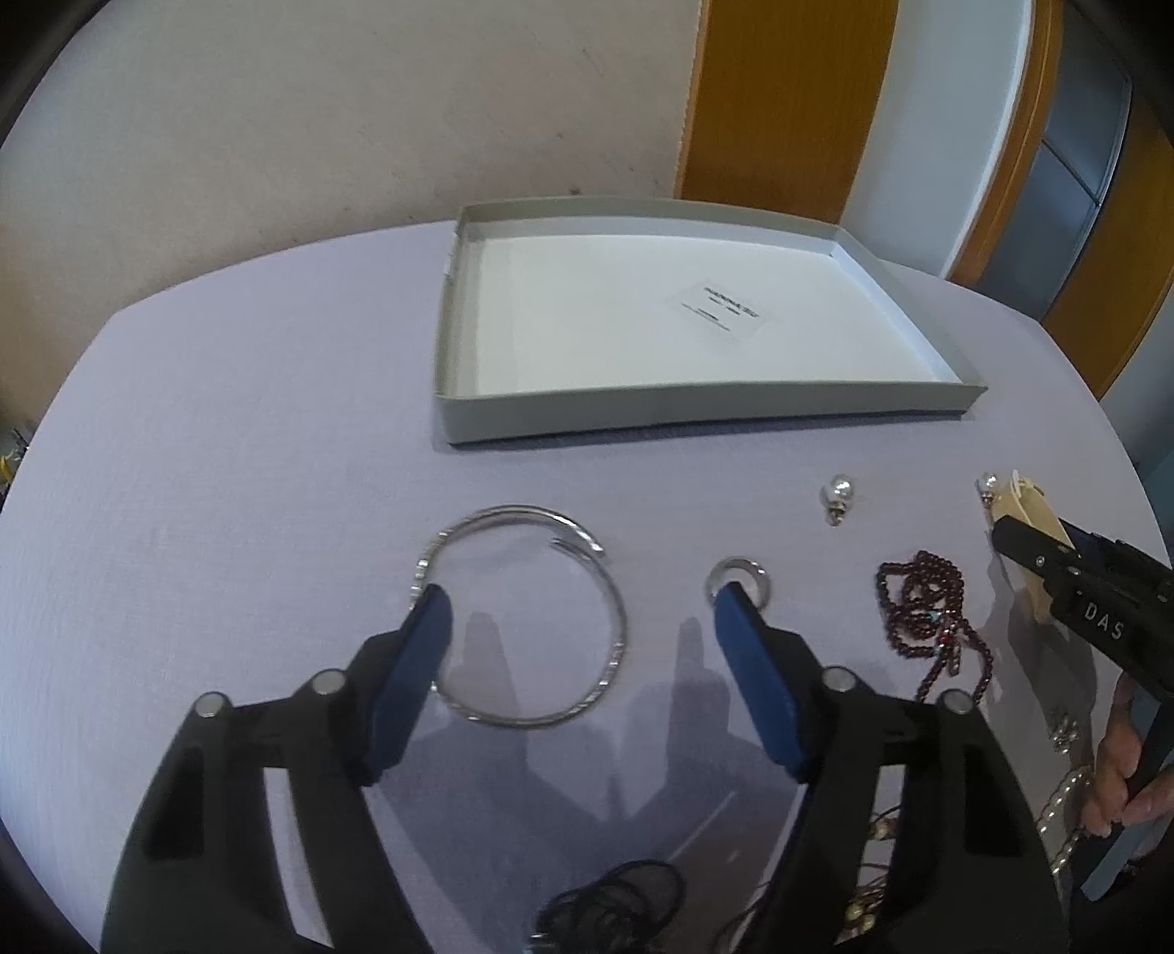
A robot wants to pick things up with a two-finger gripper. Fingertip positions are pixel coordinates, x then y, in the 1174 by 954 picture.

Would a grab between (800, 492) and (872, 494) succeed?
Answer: Yes

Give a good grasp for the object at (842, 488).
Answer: [[808, 496], [867, 498]]

